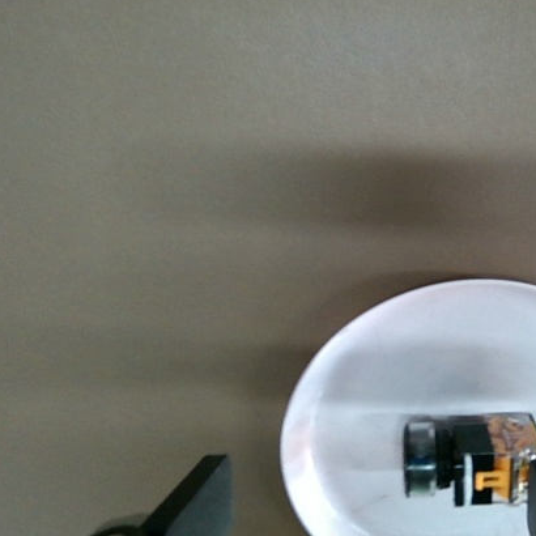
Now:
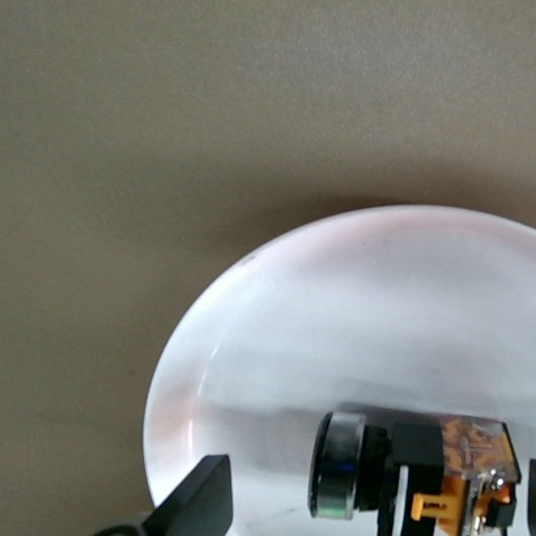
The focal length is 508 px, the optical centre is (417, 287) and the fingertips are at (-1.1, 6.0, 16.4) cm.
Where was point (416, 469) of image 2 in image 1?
[475, 457]
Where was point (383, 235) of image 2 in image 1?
[430, 298]
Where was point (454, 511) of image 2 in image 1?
[504, 481]
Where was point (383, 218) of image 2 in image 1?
[430, 289]
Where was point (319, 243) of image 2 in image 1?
[387, 311]
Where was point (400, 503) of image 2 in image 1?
[468, 480]
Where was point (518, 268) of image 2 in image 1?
[528, 307]
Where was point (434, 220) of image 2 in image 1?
[465, 285]
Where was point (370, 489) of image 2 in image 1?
[446, 473]
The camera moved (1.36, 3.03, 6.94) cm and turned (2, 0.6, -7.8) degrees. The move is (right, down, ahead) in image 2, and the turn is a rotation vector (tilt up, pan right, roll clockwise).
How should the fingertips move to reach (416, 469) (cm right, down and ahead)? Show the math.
In image 1: (475, 457)
Lens distortion: small, but the parallax is too slight for a reliable depth
Depth by eye ≈ 15.8 cm
Right of the camera = (x − centre x) × depth ÷ focal length = (416 − 417) × 15.8 ÷ 508 = 0.0 cm
Down from the camera = (y − centre y) × depth ÷ focal length = (469 − 287) × 15.8 ÷ 508 = 5.7 cm
Offset = (right, down, depth) − fingertips = (0.0, 5.7, 15.8) − (-1.1, 6.0, 16.4) = (1.1, -0.3, -0.6) cm
Would closing now pinch that exact spot? yes
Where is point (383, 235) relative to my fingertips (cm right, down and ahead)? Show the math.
In image 1: (430, 298)
Lens distortion: small
With the camera's turn undone = (430, 298) rotated by (-2, -0.6, 7.8) degrees = (422, 317)
Parallax in y = 317 − 235 = 82 px
Pixels from centre = 317 − 287 = 30 px
Depth = (focal length × move down − pixels from centre × move ahead) ÷ parallax = (508 × 3.03 − 30 × 6.94) ÷ 82 = (1539.24 − 208.2) ÷ 82 = 1331.04 ÷ 82 = 16.2 cm
Right of the camera = (x − centre x) × depth ÷ focal length = (383 − 417) × 16.2 ÷ 508 = -1.1 cm
Down from the camera = (y − centre y) × depth ÷ focal length = (235 − 287) × 16.2 ÷ 508 = -1.7 cm
Offset = (right, down, depth) − fingertips = (-1.1, -1.7, 16.2) − (-1.1, 6.0, 16.4) = (0.0, -7.7, -0.2) cm
Would closing now pinch that exact spot? no
